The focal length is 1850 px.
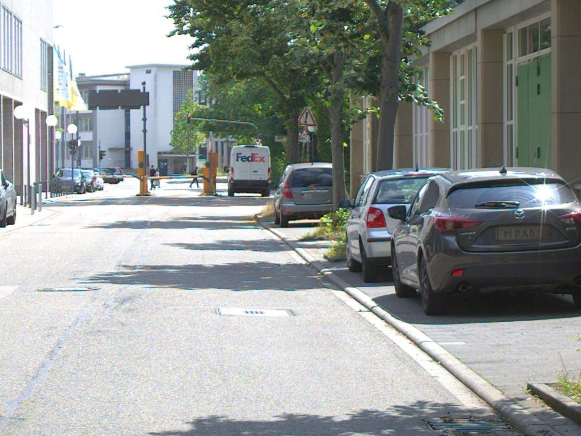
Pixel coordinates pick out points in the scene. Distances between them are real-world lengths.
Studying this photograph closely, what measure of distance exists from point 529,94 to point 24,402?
26.4 m

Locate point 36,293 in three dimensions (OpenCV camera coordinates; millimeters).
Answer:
(-3079, 907, 22318)

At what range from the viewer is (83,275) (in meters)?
25.9

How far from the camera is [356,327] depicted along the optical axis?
1769 centimetres

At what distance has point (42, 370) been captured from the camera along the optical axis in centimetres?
1378

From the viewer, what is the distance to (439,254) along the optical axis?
1914cm

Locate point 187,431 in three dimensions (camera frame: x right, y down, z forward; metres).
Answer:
(-0.60, 1.23, 10.73)

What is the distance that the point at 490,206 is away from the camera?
60.9ft

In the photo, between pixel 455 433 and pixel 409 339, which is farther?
pixel 409 339

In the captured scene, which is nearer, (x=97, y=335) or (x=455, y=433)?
(x=455, y=433)

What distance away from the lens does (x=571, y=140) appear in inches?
1206

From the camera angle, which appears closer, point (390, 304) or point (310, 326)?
point (310, 326)

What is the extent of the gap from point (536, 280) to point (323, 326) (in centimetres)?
211

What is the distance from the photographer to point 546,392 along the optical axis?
12.4 metres

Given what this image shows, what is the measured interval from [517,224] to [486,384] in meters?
5.19

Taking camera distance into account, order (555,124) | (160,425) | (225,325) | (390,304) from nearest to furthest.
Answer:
1. (160,425)
2. (225,325)
3. (390,304)
4. (555,124)

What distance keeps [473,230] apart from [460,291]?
678mm

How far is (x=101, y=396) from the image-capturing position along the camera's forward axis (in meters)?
12.2

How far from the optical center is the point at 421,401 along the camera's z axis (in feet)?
40.8

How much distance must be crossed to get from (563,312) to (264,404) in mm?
7296

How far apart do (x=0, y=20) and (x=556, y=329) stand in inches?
2466

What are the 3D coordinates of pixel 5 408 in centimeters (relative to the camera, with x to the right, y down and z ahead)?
(-180, 120, 1166)

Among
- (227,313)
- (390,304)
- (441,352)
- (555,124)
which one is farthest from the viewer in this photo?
(555,124)
